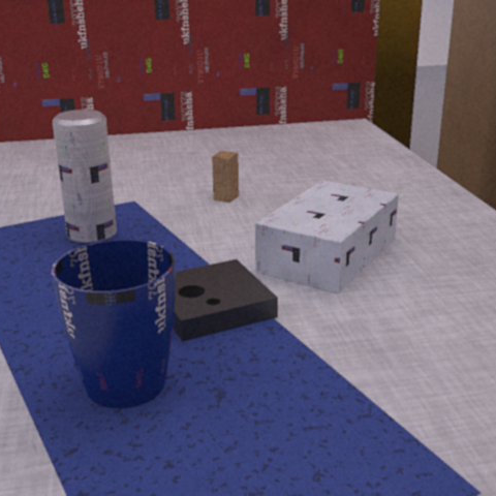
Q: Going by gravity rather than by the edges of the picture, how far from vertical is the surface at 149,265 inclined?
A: 4 degrees
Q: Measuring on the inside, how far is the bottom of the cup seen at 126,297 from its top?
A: 9.3 centimetres
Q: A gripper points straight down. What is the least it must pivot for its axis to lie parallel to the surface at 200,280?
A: 89 degrees
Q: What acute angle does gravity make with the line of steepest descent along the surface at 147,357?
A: 8 degrees
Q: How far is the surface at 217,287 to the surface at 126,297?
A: 17.6 centimetres
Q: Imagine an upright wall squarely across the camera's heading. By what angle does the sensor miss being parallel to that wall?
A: 25 degrees
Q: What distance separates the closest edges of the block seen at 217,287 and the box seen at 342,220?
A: 2.1 centimetres
